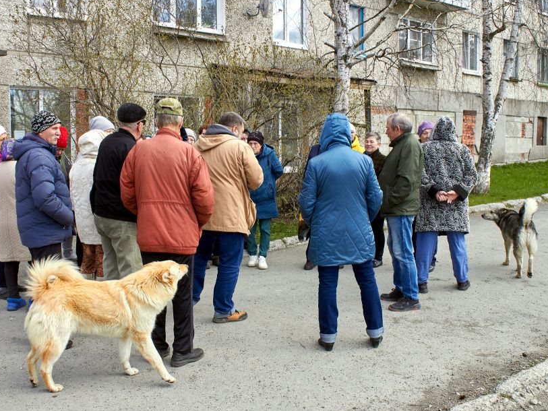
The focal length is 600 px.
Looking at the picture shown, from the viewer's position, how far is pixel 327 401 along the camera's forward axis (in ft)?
13.5

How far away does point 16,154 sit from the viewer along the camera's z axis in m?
5.25

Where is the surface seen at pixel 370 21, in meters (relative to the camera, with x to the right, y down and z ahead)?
(2.92, -5.57, 18.38)

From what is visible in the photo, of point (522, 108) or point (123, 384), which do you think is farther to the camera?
point (522, 108)

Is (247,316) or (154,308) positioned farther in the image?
(247,316)

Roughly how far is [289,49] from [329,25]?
4285 mm

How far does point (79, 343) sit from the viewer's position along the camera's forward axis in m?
5.17

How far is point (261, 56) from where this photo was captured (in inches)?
464

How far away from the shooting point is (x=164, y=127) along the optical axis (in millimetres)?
4582

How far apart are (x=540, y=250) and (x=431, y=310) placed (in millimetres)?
3877

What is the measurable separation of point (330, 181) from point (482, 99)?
11.6 metres

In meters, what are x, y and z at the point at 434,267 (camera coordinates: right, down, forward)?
(2.14, 0.83, 8.15)

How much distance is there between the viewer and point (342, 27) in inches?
413

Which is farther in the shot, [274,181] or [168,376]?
[274,181]

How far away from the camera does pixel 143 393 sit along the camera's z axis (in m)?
4.16

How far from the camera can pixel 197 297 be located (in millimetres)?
6004

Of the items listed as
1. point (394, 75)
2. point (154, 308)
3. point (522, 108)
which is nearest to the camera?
point (154, 308)

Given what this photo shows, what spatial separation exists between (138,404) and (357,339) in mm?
2152

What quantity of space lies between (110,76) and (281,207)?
403cm

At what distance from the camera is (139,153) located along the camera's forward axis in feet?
14.8

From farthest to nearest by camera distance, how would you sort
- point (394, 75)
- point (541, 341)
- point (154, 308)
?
point (394, 75) > point (541, 341) > point (154, 308)

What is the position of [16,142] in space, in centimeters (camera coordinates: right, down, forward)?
(-237, -58, 546)

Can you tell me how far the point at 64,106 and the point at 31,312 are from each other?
894 cm
